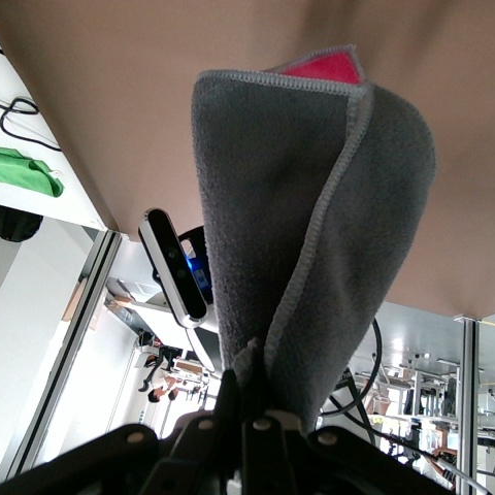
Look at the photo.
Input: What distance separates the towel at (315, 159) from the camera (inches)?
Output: 7.3
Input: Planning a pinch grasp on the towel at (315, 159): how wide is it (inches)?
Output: 3.8
